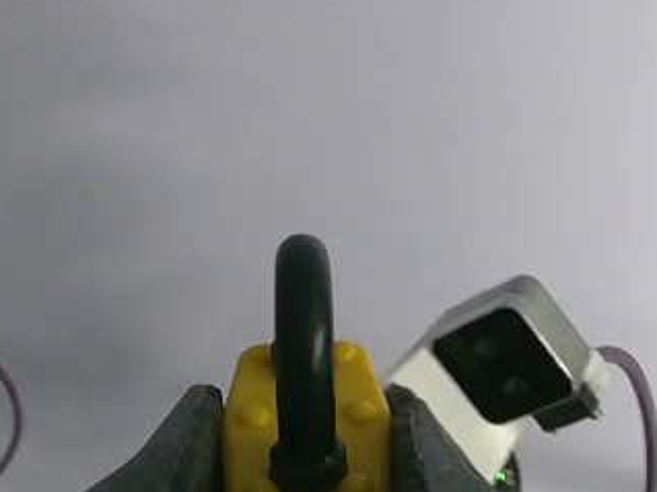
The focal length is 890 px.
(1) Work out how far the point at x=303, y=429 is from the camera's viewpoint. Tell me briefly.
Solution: Depth: 117 millimetres.
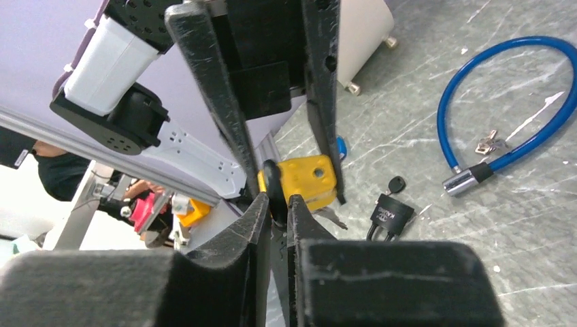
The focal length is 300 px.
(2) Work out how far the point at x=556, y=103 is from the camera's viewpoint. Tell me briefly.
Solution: Depth: 369 millimetres.
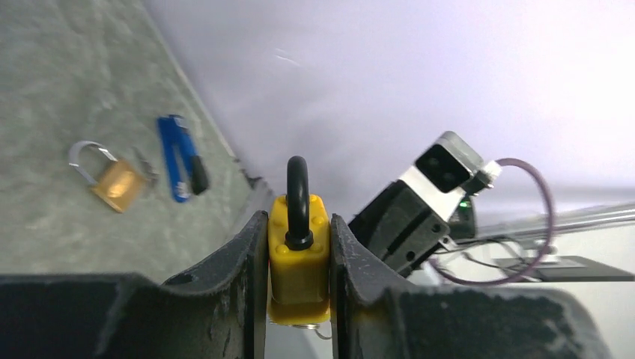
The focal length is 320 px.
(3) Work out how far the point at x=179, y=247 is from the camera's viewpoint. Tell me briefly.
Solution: Depth: 542 millimetres.
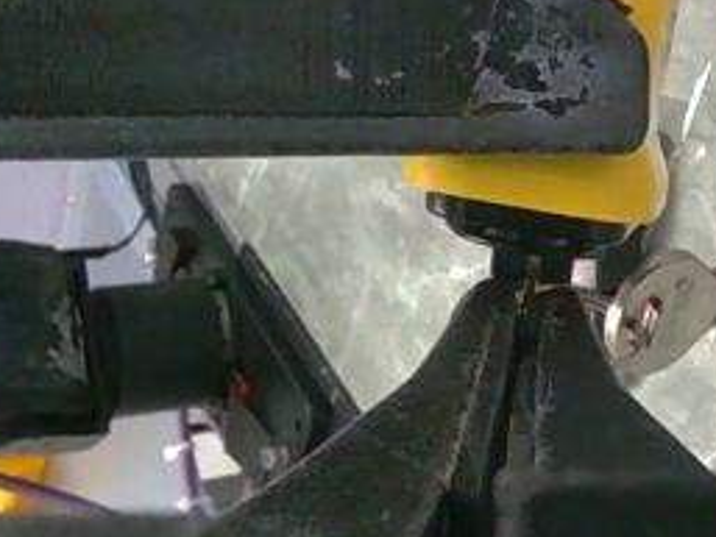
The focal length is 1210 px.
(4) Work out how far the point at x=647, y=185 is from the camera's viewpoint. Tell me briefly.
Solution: Depth: 125 millimetres.
